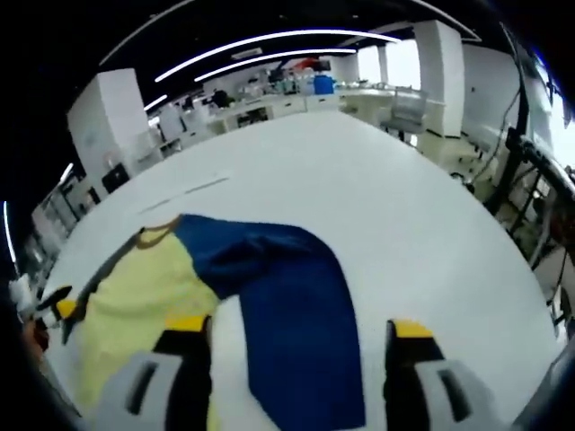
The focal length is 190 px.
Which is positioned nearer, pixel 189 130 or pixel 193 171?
pixel 193 171

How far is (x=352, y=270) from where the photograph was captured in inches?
7.21

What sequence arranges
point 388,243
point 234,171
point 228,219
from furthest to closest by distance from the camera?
point 234,171 → point 228,219 → point 388,243

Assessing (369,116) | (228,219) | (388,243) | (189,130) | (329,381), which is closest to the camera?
(329,381)

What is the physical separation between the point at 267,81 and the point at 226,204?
6.455 metres

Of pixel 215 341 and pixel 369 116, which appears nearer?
pixel 215 341

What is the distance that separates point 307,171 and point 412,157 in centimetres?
24.3

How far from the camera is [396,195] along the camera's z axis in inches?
10.01

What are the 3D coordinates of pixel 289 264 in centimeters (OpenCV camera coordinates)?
(-0.6, 3.1, 18.5)

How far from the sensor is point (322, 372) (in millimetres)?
117

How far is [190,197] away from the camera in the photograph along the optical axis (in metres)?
0.374

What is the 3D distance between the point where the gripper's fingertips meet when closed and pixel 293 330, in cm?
3.6

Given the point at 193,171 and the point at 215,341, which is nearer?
the point at 215,341

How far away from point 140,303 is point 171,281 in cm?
6.9

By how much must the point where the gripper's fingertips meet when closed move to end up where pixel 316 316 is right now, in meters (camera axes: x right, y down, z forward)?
(0.007, 0.016, 0.023)

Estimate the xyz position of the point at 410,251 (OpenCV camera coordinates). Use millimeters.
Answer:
(127, 21, 183)

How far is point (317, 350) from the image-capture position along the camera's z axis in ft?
0.430

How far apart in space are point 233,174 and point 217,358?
0.379 metres

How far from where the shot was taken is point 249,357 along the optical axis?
13.4 centimetres

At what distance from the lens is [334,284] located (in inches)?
6.59

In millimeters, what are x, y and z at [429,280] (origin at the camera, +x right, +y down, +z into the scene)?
(137, 49, 153)

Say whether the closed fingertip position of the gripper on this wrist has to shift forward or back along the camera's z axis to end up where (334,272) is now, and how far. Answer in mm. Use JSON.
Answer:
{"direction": "forward", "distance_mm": 47}

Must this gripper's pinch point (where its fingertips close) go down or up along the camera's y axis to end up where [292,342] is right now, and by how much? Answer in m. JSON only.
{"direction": "down", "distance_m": 0.036}

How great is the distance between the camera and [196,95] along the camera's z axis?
172.85 inches

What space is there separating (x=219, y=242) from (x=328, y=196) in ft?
0.560

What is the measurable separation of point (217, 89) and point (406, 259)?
6.938 metres

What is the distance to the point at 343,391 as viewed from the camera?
0.102 meters
